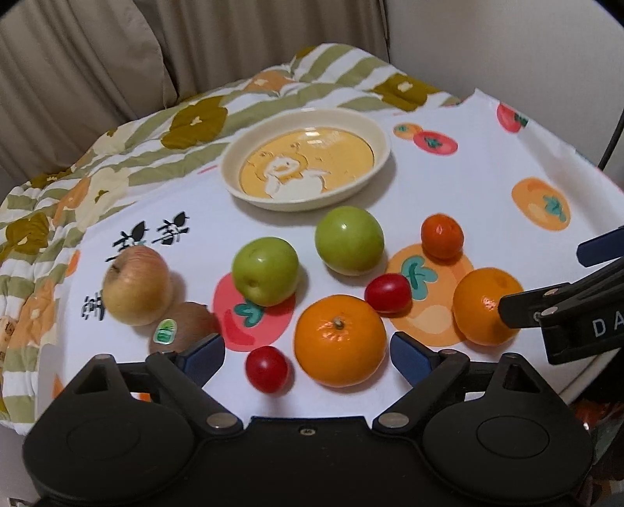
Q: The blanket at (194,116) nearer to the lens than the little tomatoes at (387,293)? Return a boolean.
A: false
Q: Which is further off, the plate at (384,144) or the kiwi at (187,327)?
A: the plate
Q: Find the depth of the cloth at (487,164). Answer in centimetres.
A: 29.4 cm
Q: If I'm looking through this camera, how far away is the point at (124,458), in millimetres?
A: 41 mm
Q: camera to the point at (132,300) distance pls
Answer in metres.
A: 0.206 m
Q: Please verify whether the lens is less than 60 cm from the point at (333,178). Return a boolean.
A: true
